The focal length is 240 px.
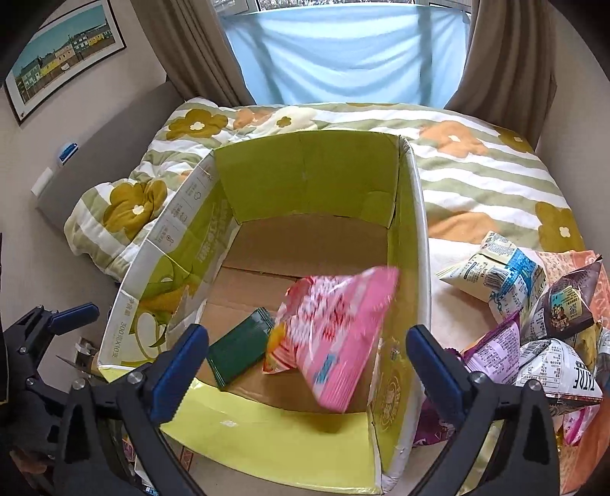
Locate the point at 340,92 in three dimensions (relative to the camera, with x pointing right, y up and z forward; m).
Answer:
(0.202, 0.984, 1.100)

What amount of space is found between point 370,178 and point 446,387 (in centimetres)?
25.9

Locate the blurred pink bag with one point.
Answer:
[336, 336]

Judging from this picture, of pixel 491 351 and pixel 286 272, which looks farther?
pixel 286 272

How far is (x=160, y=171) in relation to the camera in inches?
30.43

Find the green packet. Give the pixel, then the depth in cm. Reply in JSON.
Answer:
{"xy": [236, 350], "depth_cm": 25.4}

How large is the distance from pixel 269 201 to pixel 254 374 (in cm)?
23.5

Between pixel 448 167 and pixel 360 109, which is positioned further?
pixel 360 109

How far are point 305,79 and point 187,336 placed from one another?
58.12 inches

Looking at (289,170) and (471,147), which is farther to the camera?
(471,147)

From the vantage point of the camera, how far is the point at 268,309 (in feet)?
0.92

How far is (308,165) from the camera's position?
0.28 metres

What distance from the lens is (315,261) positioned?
30.3cm

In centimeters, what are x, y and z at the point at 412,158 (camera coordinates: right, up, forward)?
(10.0, 9.7, 18.9)

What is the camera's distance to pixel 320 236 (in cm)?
32.1

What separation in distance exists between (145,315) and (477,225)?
696 millimetres

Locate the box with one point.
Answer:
[266,427]

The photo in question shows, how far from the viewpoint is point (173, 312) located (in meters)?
0.24

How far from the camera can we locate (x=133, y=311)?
185mm

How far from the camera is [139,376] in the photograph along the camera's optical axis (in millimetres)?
63

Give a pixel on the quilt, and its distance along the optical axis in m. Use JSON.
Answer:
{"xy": [476, 179], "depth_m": 0.563}
